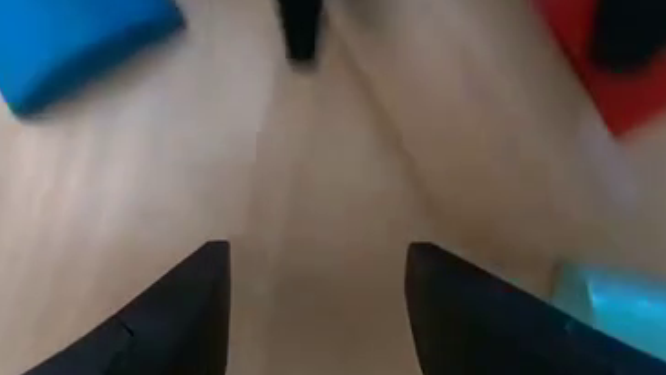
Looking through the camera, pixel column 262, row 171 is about 115 mm away.
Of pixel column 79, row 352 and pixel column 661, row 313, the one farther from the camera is pixel column 661, row 313.
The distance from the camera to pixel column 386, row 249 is 118 mm.
